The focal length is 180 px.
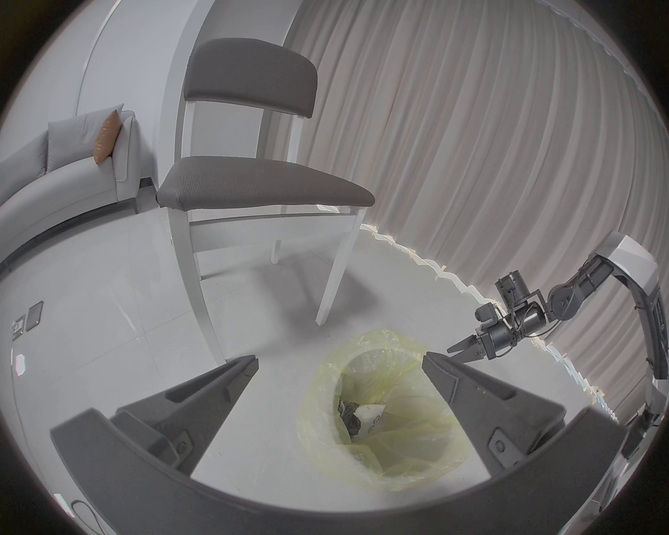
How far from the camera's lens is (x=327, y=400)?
208mm

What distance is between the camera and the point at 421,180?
1.119 m

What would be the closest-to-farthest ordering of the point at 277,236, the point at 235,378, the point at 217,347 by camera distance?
1. the point at 235,378
2. the point at 277,236
3. the point at 217,347

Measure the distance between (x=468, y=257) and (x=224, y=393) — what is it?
145.3 centimetres

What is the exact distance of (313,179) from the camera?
12.18 inches

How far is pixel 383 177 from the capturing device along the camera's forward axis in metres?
1.264

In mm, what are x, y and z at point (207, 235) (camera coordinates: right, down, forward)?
(-170, -44, 207)

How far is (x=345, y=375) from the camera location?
25.6cm

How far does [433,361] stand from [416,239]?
4.478 ft

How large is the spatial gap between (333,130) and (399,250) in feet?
3.938

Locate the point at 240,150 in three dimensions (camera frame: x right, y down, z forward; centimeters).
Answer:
(-112.3, -140.6, 175.5)

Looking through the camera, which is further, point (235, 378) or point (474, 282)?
point (474, 282)

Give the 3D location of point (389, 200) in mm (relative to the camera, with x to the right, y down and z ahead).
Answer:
(408, -519, 1289)

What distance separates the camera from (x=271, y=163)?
400 mm

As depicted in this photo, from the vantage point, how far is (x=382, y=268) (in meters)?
1.039

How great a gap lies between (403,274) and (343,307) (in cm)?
52.4

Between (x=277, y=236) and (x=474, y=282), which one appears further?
(x=474, y=282)

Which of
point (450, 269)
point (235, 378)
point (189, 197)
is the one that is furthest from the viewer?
point (450, 269)

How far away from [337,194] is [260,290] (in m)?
0.503

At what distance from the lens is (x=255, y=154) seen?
1925 millimetres

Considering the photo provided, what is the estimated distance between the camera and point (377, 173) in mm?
1261

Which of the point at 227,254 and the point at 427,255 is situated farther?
the point at 427,255

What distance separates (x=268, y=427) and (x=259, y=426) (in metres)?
0.020
